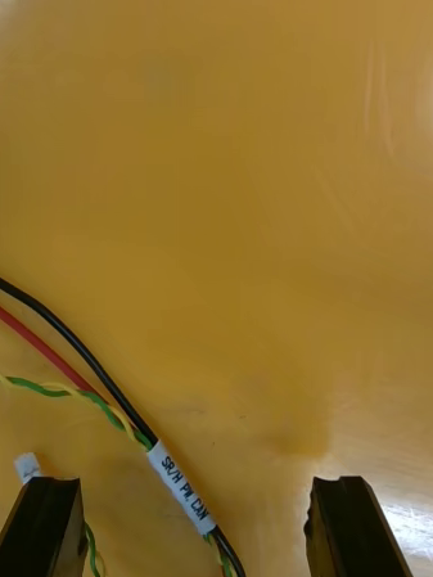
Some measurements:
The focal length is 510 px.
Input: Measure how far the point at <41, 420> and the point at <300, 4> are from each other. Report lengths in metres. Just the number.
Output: 0.102
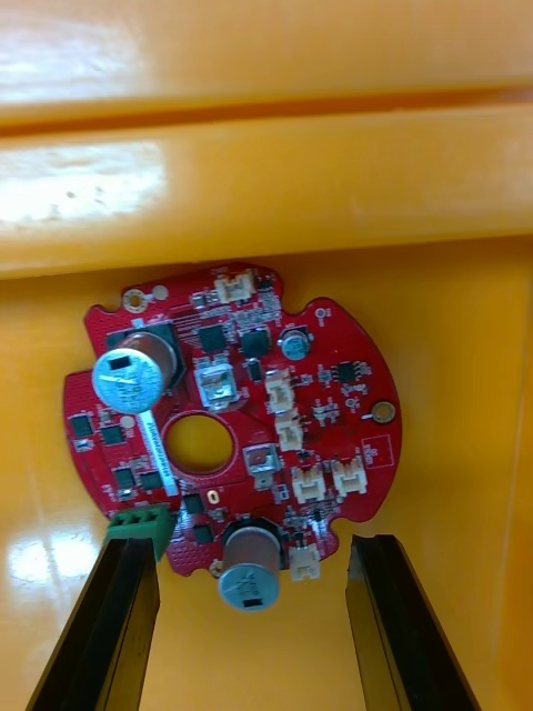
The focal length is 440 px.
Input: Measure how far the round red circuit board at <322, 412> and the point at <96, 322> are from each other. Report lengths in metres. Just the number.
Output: 0.063
